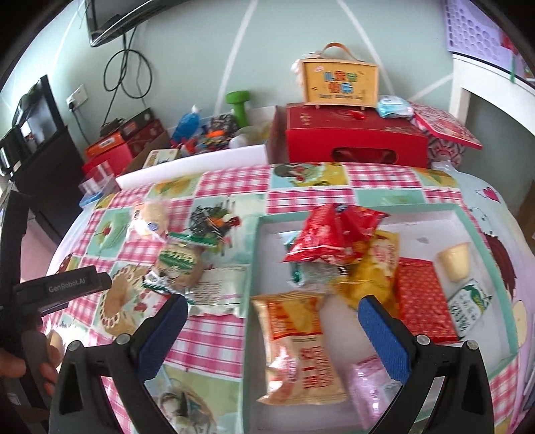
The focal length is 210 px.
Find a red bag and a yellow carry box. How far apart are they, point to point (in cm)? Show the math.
Red bag: at (334, 233), depth: about 14.2 cm
Yellow carry box: at (339, 83), depth: about 39.9 cm
Difference across the image: about 40.9 cm
Depth difference = 39.9 - 14.2 = 25.7 cm
Total distance = sqrt(difference across the image^2 + depth difference^2) = sqrt(40.9^2 + 25.7^2) = 48.3 cm
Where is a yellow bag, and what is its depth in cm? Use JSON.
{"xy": [374, 273], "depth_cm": 15.0}
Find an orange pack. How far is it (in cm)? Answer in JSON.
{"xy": [297, 340], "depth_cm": 14.1}
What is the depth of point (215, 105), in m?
0.561
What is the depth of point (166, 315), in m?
0.078
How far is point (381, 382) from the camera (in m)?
0.106
